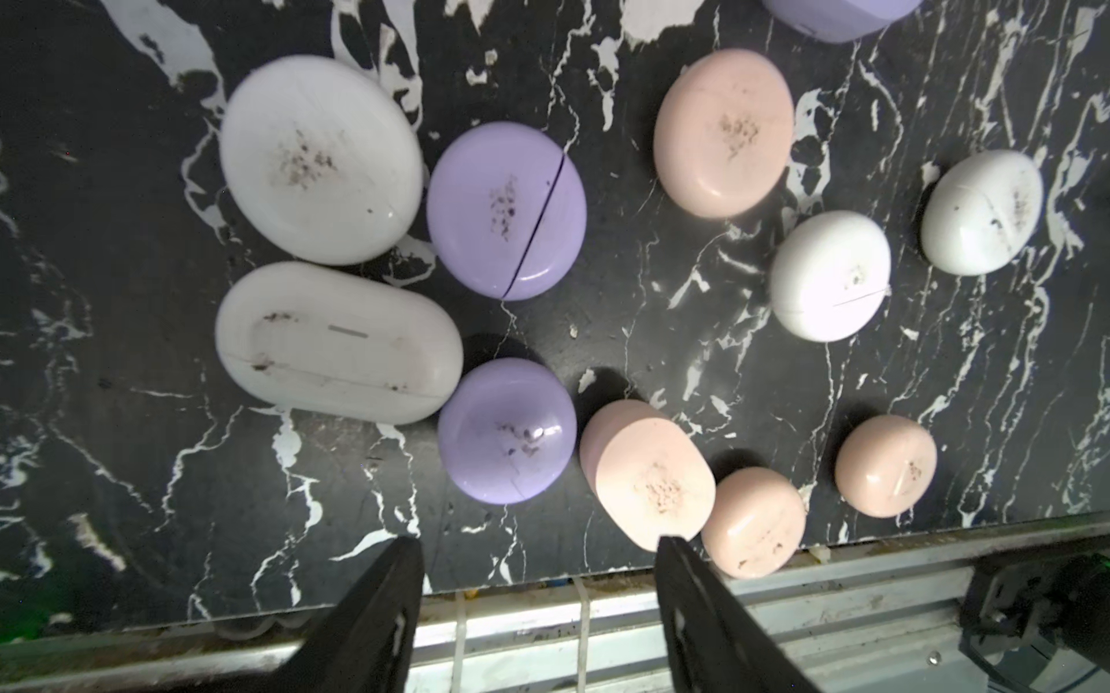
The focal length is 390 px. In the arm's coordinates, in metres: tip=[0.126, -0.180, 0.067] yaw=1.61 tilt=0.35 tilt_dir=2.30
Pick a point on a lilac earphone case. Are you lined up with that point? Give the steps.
Lilac earphone case: at (507, 428)
Going straight down, the gripper lands at: (511, 467)
Offset right in the picture ≈ 0.000 m
Offset up in the picture ≈ 0.014 m
Picture right, in the arm's axes = (cos(yaw), sin(yaw)) = (cos(1.61), sin(1.61)) = (-0.039, 0.999)
Picture up, in the arm's axes = (-sin(yaw), cos(yaw)) = (-0.999, -0.039)
Move = offset right × picture right + offset up × picture up = 0.000 × (-0.039, 0.999) + 0.014 × (-0.999, -0.039) = (-0.014, -0.001) m
New position = tip + move = (0.126, -0.180) + (-0.014, -0.001) = (0.112, -0.181) m
Distance to move = √((-0.014)² + (-0.001)²) = 0.014 m
Lined up (within 0.02 m)? 0.014 < 0.02, so yes
